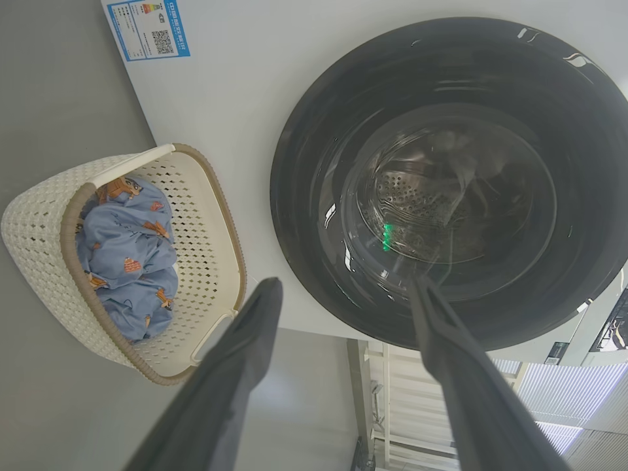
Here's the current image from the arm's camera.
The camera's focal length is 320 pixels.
The basket @ [34, 215] lies at roughly 346 mm from the camera.
Measured from the camera, the farther of the door @ [303, 164] and pixel [123, 169] is the door @ [303, 164].
By my estimate, pixel [104, 429] is 502 mm from the camera.
Pixel [149, 106] is at a depth of 488 mm.
The camera is separated from pixel [256, 51] by 392 mm.
The distance separating pixel [123, 169] and the basket @ [34, 215] is roughly 96 mm.
Pixel [209, 167] is at a depth of 475 mm.
The depth of pixel [212, 140] is 484 mm.
